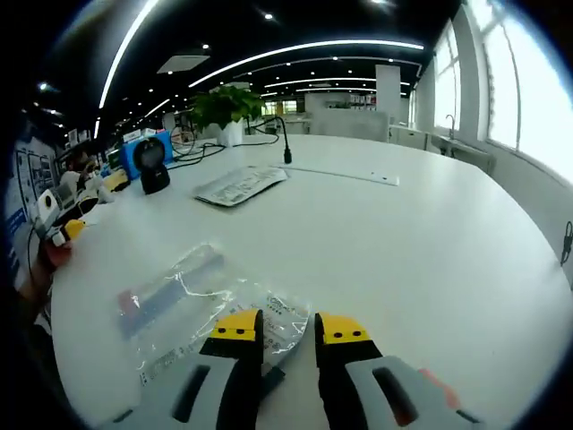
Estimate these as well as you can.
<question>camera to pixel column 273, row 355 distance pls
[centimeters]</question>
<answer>9 cm</answer>
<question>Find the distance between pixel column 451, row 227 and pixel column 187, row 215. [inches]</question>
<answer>15 in</answer>
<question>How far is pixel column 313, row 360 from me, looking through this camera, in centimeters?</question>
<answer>10 cm</answer>
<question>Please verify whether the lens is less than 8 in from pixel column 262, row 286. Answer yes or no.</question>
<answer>yes</answer>
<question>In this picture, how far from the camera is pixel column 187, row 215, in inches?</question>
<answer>10 in</answer>
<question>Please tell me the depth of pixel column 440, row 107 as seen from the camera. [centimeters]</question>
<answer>224 cm</answer>
